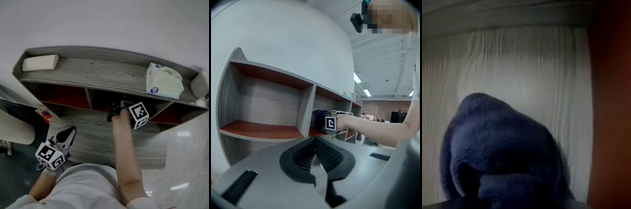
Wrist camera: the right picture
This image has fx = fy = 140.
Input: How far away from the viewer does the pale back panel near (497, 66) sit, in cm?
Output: 12.2 cm
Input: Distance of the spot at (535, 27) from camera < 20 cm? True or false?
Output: true
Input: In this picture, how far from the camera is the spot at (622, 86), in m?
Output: 0.076 m
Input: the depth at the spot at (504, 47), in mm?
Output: 125 mm
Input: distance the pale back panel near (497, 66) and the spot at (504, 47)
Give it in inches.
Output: 0.8 in
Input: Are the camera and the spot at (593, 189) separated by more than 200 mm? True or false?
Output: false
